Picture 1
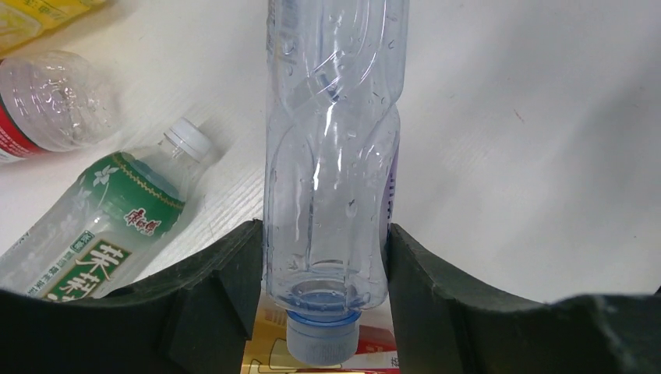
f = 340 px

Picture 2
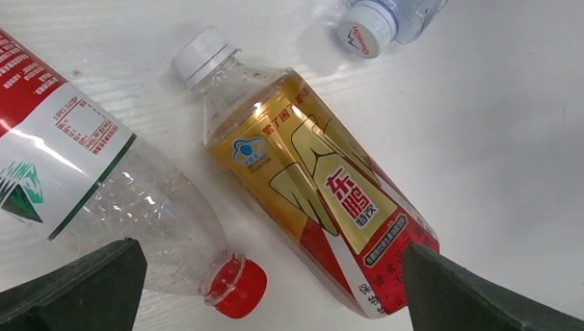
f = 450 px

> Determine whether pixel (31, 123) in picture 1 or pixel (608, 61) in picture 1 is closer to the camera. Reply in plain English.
Should be pixel (31, 123) in picture 1.
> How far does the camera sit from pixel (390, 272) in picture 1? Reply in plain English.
About 12.7cm.
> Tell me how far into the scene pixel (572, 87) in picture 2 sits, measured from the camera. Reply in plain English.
41.5cm or so.
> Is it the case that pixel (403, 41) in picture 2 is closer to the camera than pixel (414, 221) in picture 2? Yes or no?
no
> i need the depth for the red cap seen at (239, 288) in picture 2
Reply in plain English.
Estimated at 23.1cm.
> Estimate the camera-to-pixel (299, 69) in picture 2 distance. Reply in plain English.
That's 29.6cm.
